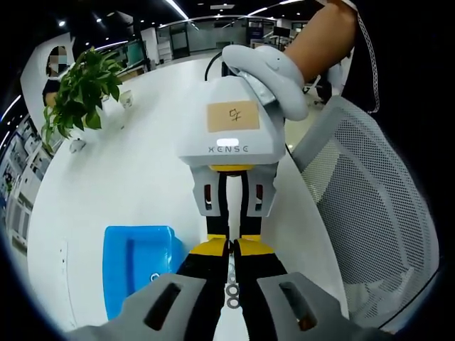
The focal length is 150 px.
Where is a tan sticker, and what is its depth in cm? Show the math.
Location: (229, 115)
Edges: (207, 117), (258, 114)
Size in the image = √((258 − 207)² + (117 − 114)²) = 51 px
Real size ≈ 2.4 cm
Distance = focal length × real size / size in the image = 150 × 2.4 / 51 = 7.1 cm
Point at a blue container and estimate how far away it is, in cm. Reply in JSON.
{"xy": [138, 252], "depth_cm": 18.2}
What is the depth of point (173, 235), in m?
0.166
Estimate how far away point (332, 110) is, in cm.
20.3
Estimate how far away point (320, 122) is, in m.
0.229
